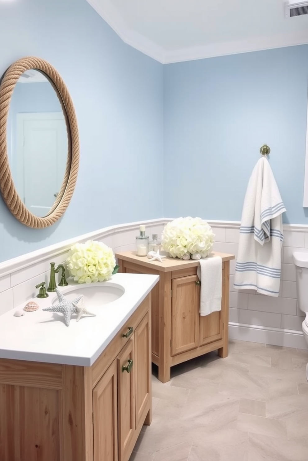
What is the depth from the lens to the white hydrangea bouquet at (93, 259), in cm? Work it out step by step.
Edges: (66, 262), (115, 262)
Real size across the view ≈ 23.8 cm
Size in pixels = 115 - 66 = 49 px
Focal length ≈ 360 px
Depth = focal length * real size / size in pixels = 360 * 23.8 / 49 = 174.9 cm
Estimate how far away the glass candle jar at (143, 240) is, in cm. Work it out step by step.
Edges: (143, 224), (141, 256)
Real size across the view ≈ 21.3 cm
Size in pixels = sqrt((143 - 141)^2 + (256 - 224)^2) = 32 px
Depth = focal length * real size / size in pixels = 360 * 21.3 / 32 = 239.6 cm
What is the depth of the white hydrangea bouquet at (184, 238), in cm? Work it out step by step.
Edges: (161, 238), (214, 238)
Real size across the view ≈ 34.4 cm
Size in pixels = 214 - 161 = 53 px
Depth = focal length * real size / size in pixels = 360 * 34.4 / 53 = 233.7 cm
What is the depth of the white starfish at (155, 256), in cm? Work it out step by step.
Edges: (146, 256), (165, 256)
Real size across the view ≈ 12.1 cm
Size in pixels = 165 - 146 = 19 px
Depth = focal length * real size / size in pixels = 360 * 12.1 / 19 = 229.3 cm
